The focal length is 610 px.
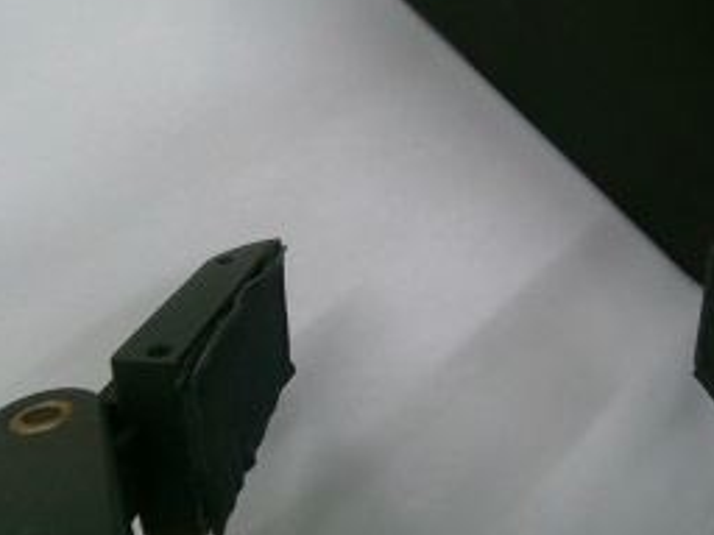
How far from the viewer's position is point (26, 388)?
12.1cm

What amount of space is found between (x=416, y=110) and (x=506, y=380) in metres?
0.07

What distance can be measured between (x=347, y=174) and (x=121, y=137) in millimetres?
51

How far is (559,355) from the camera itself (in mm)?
118

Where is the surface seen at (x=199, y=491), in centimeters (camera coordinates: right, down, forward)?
(-1.6, 2.4, 6.8)

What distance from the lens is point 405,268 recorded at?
12.6cm

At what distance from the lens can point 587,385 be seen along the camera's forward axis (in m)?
0.12

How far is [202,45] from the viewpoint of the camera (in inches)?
5.90

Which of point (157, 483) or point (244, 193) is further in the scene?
point (244, 193)

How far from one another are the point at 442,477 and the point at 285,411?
0.103 feet

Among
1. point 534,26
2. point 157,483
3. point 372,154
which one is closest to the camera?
point 157,483

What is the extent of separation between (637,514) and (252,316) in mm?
79

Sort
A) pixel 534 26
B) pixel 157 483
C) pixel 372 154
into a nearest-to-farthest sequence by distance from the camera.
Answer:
pixel 157 483
pixel 534 26
pixel 372 154

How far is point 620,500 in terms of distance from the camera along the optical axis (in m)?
0.11

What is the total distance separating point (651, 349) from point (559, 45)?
0.06 meters

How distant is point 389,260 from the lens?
0.13 meters

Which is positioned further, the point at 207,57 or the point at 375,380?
the point at 207,57

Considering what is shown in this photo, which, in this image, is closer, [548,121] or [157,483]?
[157,483]

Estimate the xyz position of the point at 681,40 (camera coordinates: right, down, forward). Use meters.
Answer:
(0.051, -0.036, 0.088)

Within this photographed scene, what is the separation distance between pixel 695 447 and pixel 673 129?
6.1 centimetres

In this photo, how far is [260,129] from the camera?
0.14 metres

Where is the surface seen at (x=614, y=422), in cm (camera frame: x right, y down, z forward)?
(5.0, 3.0, 11.3)

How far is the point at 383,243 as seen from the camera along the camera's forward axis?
0.13m
